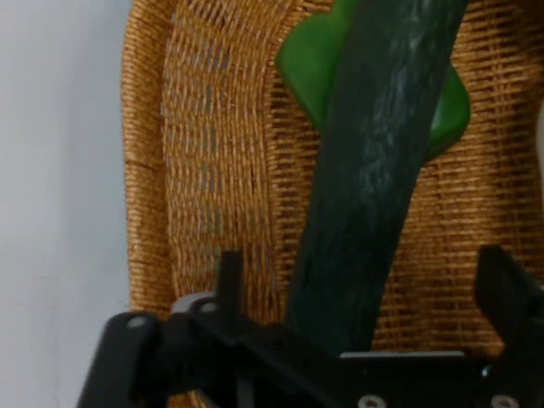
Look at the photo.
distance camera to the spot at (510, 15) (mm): 270
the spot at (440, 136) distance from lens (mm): 236
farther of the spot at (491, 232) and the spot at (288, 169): spot at (288, 169)
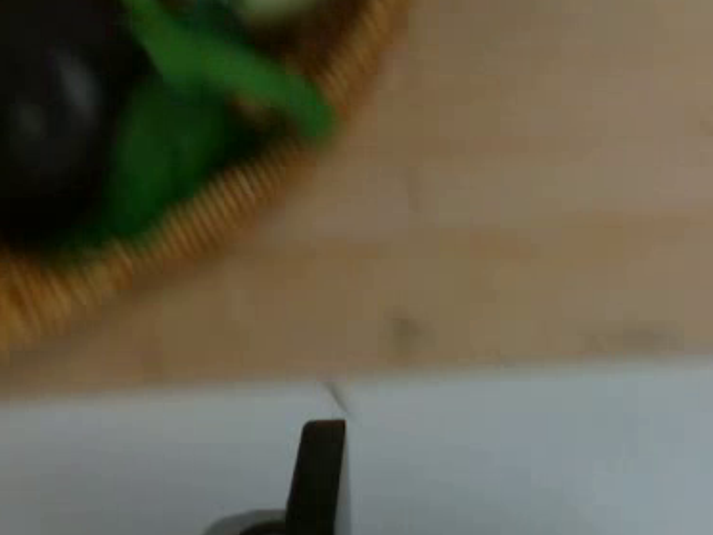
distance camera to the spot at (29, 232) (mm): 363
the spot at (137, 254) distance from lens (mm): 353
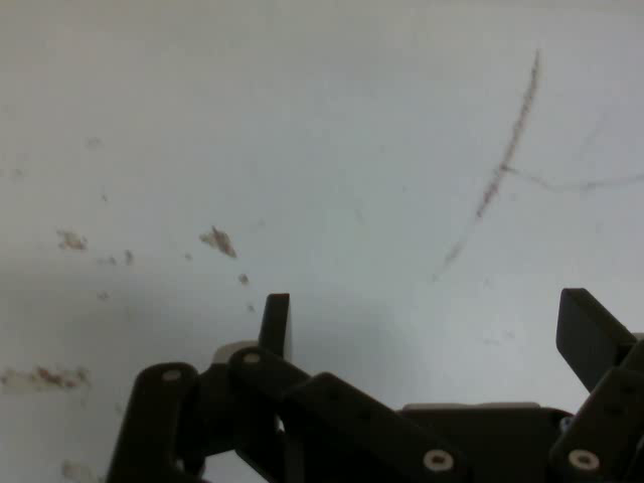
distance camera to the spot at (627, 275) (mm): 310
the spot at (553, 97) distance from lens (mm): 324
